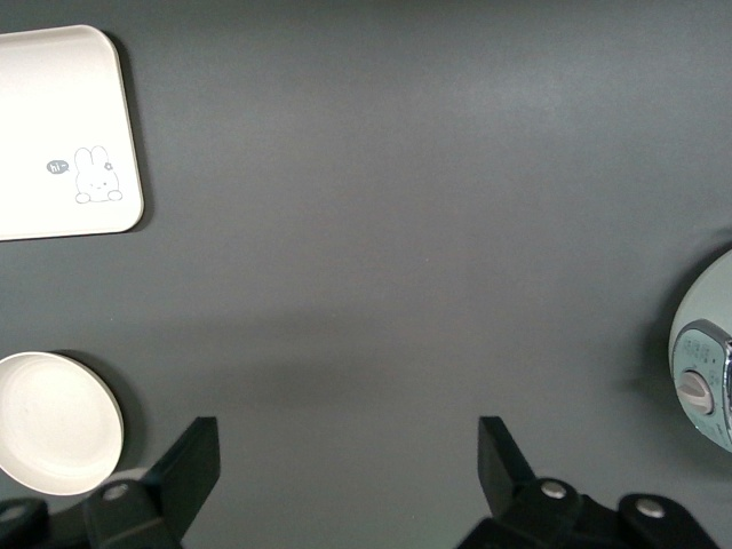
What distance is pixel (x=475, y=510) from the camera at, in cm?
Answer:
55.6
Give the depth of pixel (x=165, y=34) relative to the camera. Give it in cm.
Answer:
47.2
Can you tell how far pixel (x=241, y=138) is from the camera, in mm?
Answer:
487
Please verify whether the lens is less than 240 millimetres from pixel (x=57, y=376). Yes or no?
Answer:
No
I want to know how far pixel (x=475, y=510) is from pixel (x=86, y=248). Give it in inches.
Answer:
22.9
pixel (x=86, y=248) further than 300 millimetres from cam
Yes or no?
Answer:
Yes
